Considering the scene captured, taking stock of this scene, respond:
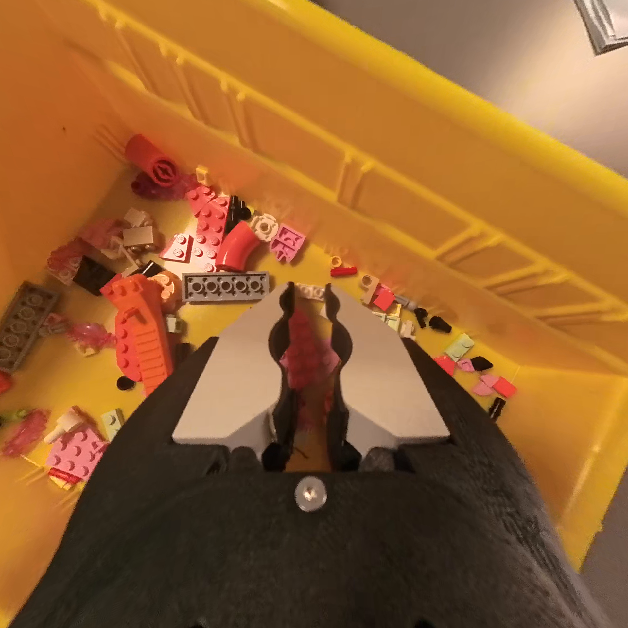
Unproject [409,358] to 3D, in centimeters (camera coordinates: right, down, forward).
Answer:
(3.2, 1.5, 8.7)

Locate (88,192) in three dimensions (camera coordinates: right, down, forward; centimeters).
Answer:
(-12.5, -6.7, 14.6)

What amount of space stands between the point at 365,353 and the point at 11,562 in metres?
0.16

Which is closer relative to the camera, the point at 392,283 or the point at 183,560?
the point at 183,560

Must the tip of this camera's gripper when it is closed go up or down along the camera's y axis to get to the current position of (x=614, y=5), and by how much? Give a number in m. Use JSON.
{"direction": "up", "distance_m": 0.191}

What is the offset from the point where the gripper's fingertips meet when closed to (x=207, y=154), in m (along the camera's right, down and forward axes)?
(-0.052, -0.063, -0.023)

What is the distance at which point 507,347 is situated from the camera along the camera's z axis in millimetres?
141

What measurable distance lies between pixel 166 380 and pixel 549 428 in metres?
0.17

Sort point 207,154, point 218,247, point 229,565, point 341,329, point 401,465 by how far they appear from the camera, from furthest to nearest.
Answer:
point 218,247
point 207,154
point 341,329
point 401,465
point 229,565

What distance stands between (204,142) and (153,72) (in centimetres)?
2.7

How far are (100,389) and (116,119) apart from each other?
0.14 metres

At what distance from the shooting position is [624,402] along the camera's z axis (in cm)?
10.5

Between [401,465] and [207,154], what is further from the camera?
[207,154]

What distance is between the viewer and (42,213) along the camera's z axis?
0.13 meters

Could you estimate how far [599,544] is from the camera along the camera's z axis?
14.8 cm

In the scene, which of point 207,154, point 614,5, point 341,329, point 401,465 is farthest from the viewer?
point 614,5

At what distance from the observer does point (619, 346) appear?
0.317 feet

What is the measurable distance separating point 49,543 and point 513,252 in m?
0.22

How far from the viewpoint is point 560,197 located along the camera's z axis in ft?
0.21

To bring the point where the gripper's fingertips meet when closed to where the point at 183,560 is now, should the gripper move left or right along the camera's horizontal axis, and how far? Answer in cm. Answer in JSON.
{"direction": "left", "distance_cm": 2.1}

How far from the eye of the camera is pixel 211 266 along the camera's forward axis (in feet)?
0.49

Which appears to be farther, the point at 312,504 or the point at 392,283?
the point at 392,283

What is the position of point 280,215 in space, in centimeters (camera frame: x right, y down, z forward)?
(-1.8, -5.4, 14.6)

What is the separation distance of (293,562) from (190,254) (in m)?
0.15

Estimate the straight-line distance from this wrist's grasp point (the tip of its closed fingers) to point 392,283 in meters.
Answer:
0.04

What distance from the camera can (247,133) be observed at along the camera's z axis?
0.329ft

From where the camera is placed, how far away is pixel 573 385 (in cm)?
12.4
